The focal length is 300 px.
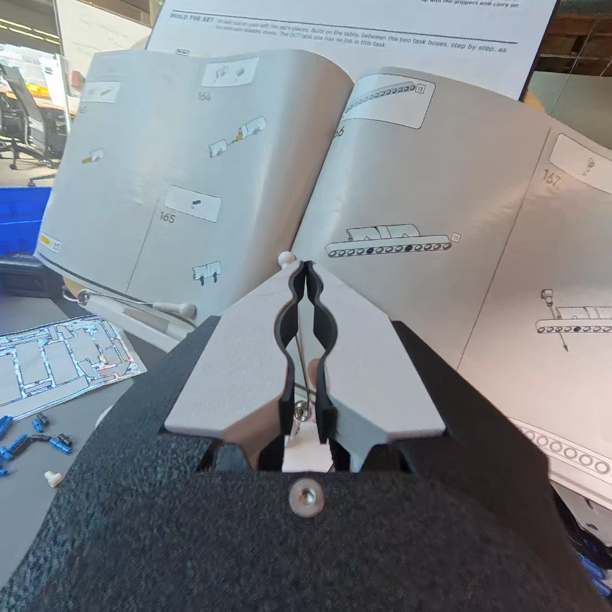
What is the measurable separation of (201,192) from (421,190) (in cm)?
14.6

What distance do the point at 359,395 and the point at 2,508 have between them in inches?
13.48

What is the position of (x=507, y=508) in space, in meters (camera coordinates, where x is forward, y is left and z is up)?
(0.053, -0.035, -0.035)

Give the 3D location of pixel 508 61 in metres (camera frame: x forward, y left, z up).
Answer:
(0.160, -0.116, 0.141)

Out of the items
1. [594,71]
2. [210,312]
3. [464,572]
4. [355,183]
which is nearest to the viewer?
[464,572]

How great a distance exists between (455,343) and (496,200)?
0.08 meters

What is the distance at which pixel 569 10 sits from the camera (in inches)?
91.93

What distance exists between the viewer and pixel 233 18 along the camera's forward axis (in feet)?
0.70

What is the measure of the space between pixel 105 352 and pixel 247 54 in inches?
15.32

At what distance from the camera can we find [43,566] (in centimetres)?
4.8

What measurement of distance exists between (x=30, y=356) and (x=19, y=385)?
1.93 inches

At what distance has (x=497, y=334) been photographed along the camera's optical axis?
0.17 metres

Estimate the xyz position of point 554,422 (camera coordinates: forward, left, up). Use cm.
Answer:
(17.9, -14.9, -6.9)

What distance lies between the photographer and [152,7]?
15.201 feet

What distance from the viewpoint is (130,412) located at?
0.225 feet

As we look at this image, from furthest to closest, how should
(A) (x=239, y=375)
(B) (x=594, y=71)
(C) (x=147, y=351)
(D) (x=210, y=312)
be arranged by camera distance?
(B) (x=594, y=71)
(C) (x=147, y=351)
(D) (x=210, y=312)
(A) (x=239, y=375)

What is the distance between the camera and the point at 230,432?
0.07m

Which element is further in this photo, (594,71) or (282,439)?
(594,71)

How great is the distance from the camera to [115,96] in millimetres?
235

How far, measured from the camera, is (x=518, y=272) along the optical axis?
162 mm

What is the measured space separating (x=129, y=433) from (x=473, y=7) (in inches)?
10.64

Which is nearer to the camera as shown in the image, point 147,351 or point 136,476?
point 136,476
